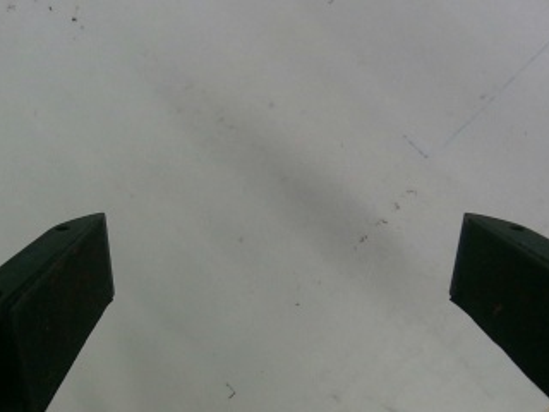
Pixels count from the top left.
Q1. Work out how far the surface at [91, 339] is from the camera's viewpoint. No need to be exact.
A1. 0.20 m

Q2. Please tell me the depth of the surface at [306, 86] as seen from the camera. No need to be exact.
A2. 0.17 m

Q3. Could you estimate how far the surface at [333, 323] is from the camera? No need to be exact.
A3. 0.18 m

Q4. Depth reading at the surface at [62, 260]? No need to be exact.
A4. 0.07 m

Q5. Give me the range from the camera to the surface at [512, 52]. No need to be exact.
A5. 0.16 m

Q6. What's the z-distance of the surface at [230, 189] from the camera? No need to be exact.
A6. 0.18 m

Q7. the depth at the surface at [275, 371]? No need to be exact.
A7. 0.19 m

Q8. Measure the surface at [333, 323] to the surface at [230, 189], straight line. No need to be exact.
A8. 0.08 m

